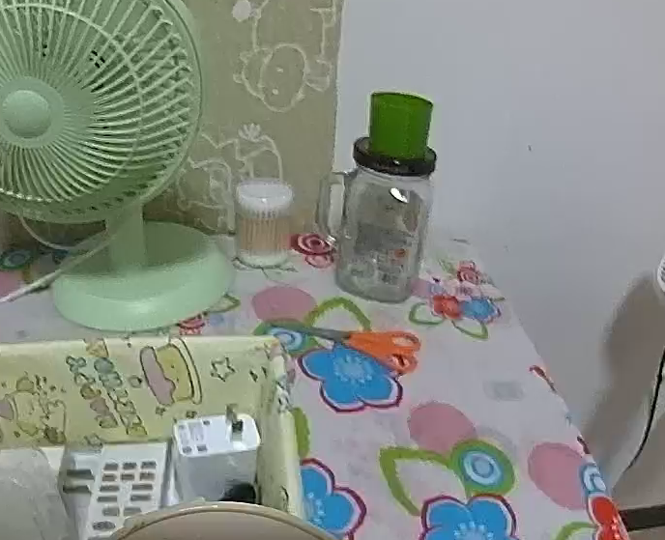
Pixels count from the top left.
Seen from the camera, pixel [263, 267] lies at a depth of 593 mm.
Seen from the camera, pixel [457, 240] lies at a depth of 696 mm.
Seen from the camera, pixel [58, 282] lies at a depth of 522 mm.
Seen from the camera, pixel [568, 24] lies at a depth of 593 mm.
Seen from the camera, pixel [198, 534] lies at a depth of 108 mm.
